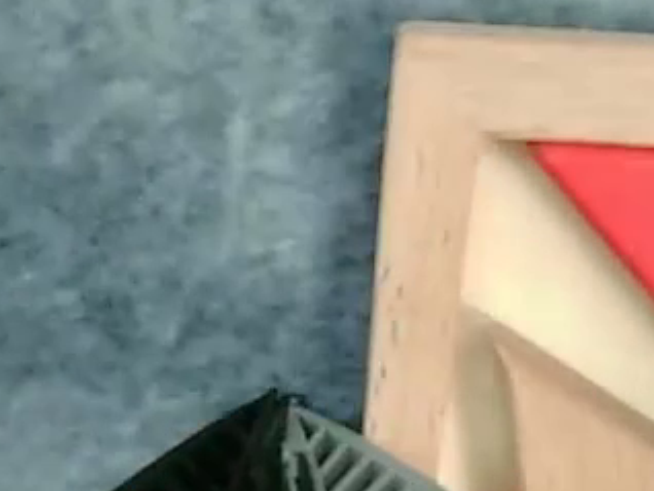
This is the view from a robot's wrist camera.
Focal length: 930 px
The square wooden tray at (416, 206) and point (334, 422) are 3 centimetres apart.
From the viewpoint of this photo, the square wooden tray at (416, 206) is 10 centimetres away.
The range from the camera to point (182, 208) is 11 centimetres.
